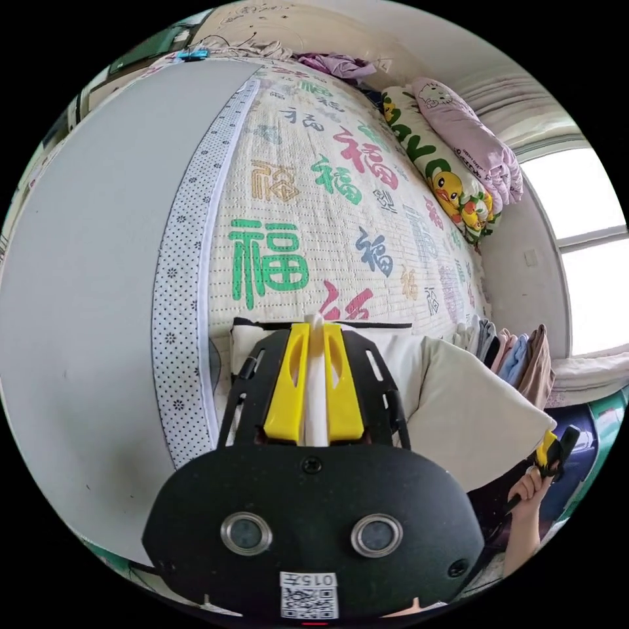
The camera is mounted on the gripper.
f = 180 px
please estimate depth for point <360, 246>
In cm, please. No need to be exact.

approx. 24 centimeters

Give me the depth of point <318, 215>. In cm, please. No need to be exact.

approx. 22 centimeters

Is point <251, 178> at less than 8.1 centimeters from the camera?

no

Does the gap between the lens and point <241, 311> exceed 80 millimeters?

yes

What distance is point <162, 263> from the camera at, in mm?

approx. 123 millimeters

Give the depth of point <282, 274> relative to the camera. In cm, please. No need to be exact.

approx. 19 centimeters

